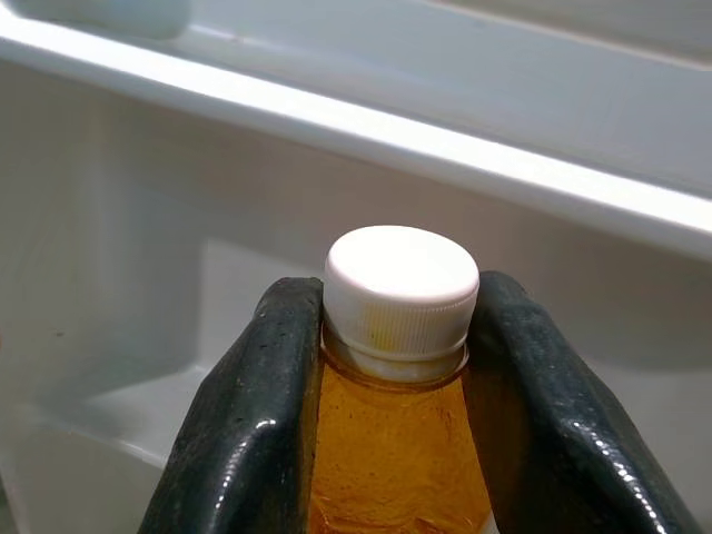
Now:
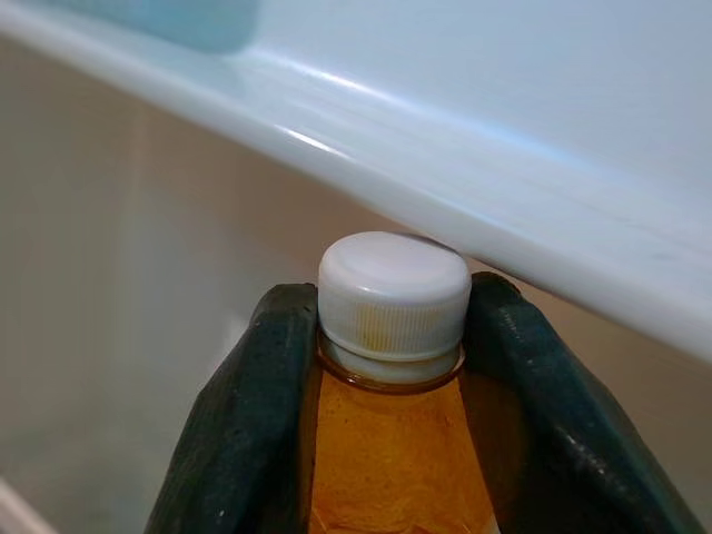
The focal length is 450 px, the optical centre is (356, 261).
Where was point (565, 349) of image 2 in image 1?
on the gripper
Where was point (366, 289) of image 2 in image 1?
moved
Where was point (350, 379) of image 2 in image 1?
moved
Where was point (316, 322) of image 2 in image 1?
on the gripper
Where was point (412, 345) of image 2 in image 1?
moved
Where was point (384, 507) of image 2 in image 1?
moved
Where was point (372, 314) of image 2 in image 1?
moved
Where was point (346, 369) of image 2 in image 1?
moved
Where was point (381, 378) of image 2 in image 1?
moved
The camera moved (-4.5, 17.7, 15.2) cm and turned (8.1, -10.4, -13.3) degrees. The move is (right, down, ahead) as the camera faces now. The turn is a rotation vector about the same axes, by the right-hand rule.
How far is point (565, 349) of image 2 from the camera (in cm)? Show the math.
Same point in image 1: it moves with the camera, so can't triangulate
Estimated depth ≈ 6.8 cm
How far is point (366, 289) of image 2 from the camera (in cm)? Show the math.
Same point in image 1: it moved, so can't triangulate
Estimated depth ≈ 7.2 cm
